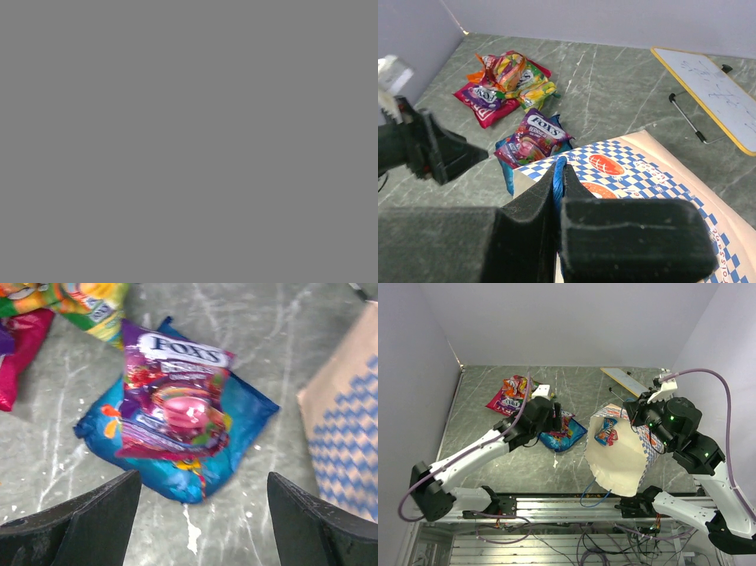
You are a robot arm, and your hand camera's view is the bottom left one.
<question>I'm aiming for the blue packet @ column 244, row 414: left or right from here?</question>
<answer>right</answer>
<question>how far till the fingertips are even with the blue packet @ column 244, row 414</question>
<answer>177 millimeters</answer>
